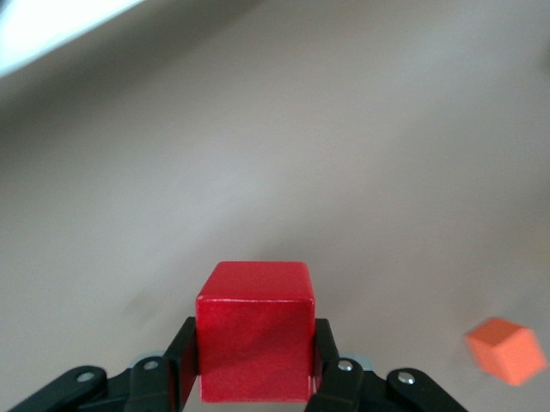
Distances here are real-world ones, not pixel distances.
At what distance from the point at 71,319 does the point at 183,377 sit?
0.289m

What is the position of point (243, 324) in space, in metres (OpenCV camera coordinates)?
(-0.015, 0.050, 0.144)

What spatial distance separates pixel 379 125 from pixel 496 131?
0.560 feet

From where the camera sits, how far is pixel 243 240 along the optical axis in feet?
1.249

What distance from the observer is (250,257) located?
381 mm

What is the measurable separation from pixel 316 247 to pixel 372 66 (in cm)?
24.0

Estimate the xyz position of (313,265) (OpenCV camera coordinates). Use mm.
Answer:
(42, 66, 393)

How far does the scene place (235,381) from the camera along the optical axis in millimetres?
145

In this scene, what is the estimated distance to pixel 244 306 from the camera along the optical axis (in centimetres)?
14.3

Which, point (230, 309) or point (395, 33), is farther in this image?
point (395, 33)

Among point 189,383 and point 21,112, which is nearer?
point 189,383

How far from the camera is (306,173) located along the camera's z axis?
39.8 centimetres

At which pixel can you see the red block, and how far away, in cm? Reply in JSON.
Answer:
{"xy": [255, 331], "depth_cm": 14.4}

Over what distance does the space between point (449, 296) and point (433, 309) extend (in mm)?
27

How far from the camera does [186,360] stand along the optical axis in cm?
13.2

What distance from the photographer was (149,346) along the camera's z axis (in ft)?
1.173

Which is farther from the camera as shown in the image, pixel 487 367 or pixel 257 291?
pixel 487 367

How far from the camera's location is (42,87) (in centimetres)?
35.3
